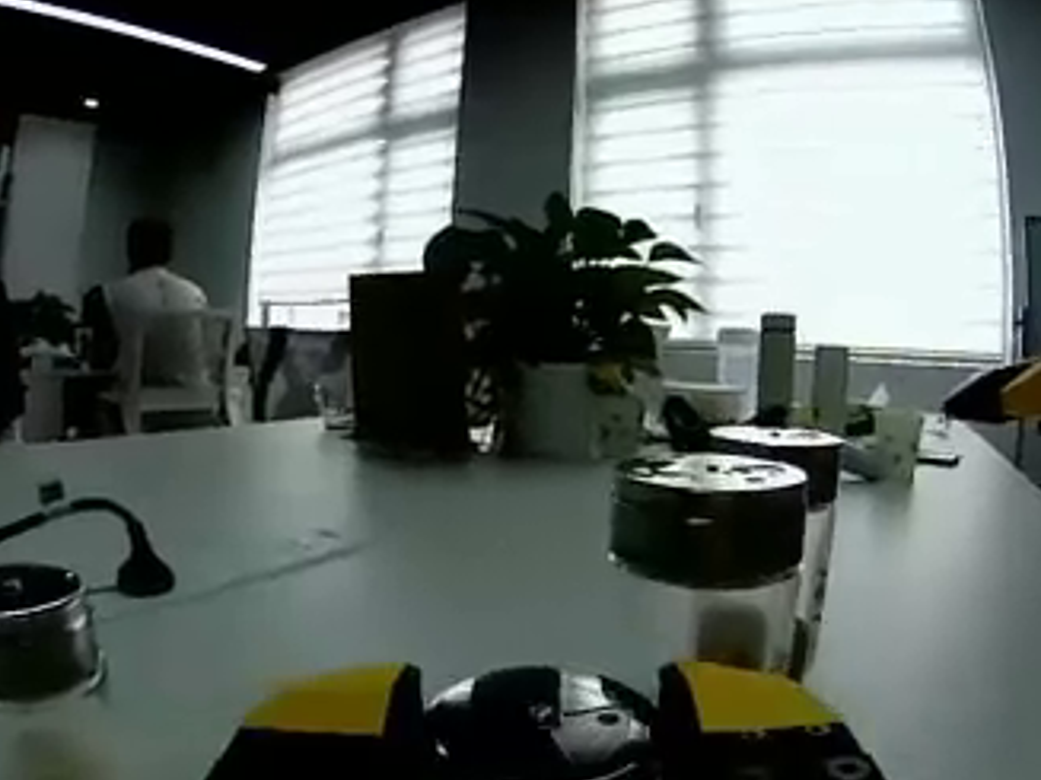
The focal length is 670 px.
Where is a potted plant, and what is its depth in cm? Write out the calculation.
Pixel: (571, 300)
Opposite edges: (472, 363), (682, 271)
Span in pixels = √((682 − 472)² + (363 − 271)²) = 229 px
Actual span ≈ 31.6 cm
Distance = focal length × actual span / span in pixels = 670 × 31.6 / 229 = 92.5 cm
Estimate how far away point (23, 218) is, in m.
3.57
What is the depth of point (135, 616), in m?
0.30
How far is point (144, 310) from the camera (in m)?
2.21
